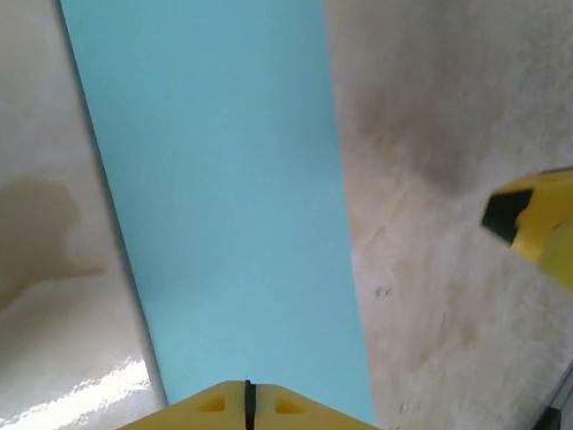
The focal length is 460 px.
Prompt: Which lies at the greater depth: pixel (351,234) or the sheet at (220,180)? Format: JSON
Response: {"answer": "pixel (351,234)"}

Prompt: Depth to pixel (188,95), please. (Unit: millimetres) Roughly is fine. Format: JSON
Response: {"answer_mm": 128}

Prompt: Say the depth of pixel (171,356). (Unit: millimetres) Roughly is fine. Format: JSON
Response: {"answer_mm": 128}

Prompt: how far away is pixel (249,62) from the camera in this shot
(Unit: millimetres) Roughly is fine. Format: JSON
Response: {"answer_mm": 145}

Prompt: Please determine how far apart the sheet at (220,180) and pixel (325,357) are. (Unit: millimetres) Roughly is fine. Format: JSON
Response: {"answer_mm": 90}

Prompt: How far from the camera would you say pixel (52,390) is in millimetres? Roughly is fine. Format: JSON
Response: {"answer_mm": 103}

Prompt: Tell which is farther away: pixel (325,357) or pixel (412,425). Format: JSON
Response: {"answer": "pixel (412,425)"}

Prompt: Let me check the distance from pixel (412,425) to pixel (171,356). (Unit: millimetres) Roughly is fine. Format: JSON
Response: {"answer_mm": 173}

